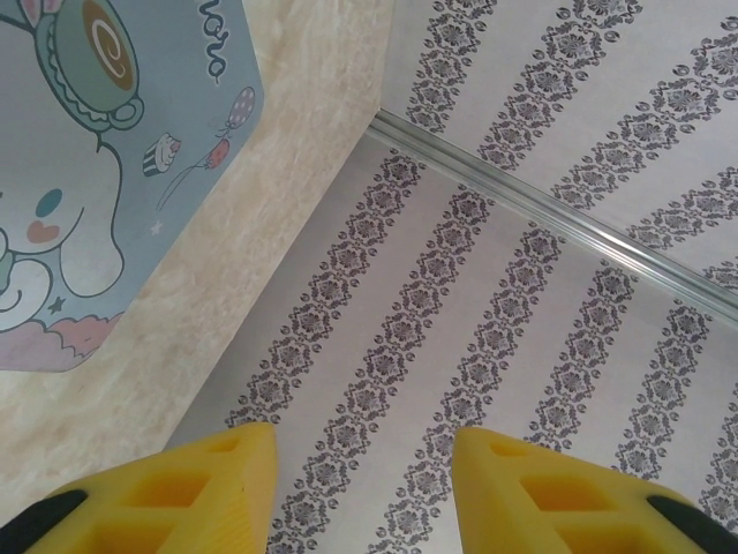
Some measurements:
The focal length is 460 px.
foreground pick, point (302, 332) vs point (233, 244):
point (233, 244)
farther target (point (483, 185), point (288, 214)):
point (483, 185)
direct distance point (287, 392)–point (483, 185):
46 cm
point (287, 392) z-depth:
68 cm
